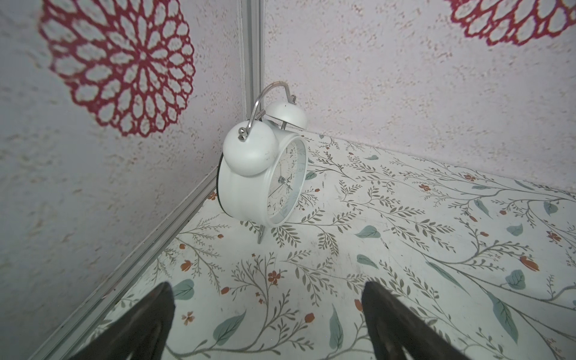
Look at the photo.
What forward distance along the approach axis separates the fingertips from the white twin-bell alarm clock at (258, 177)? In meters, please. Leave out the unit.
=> 0.097
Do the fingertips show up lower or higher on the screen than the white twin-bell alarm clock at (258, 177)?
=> Lower.
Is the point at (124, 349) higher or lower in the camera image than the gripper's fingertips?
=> Lower.
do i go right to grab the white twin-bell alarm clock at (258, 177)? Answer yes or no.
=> No.
